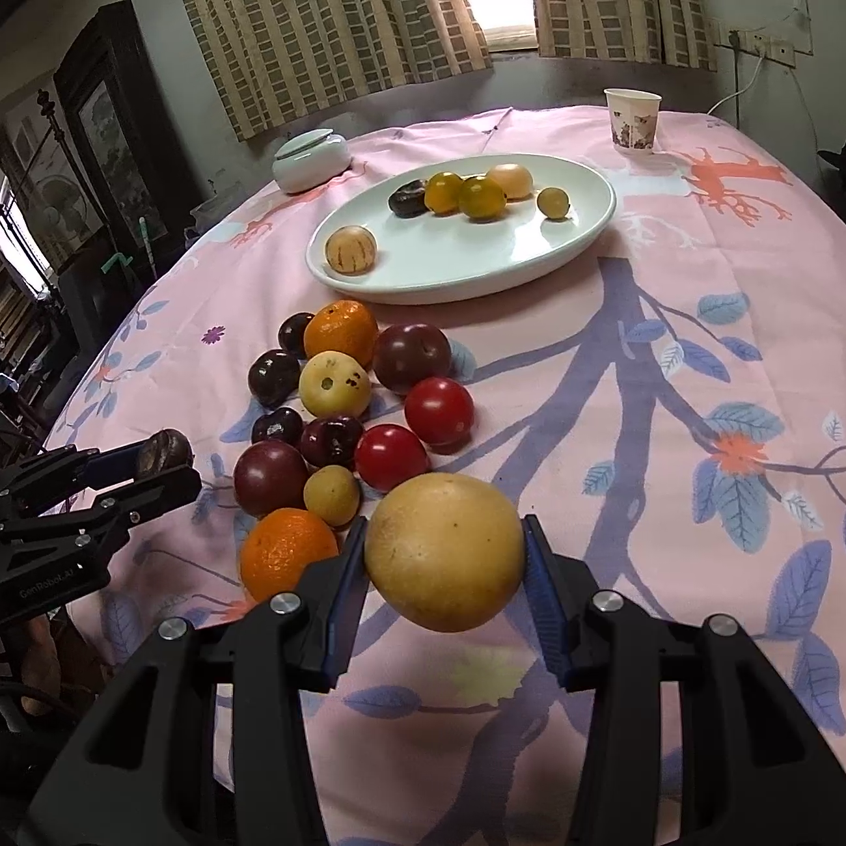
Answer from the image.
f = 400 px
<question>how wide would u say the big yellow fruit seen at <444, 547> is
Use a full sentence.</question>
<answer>Measured across, the big yellow fruit seen at <444, 547> comes to 4.5 centimeters.</answer>
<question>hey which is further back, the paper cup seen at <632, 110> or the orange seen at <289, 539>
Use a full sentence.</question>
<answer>Of the two, the paper cup seen at <632, 110> and the orange seen at <289, 539>, the farther is the paper cup.</answer>
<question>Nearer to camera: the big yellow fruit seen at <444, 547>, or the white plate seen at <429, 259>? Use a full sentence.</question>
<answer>The nearer to the camera, of the big yellow fruit seen at <444, 547> and the white plate seen at <429, 259>, is the big yellow fruit.</answer>
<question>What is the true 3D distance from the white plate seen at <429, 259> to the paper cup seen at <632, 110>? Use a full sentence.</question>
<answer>The white plate seen at <429, 259> and the paper cup seen at <632, 110> sit about 33.9 centimeters from each other.</answer>
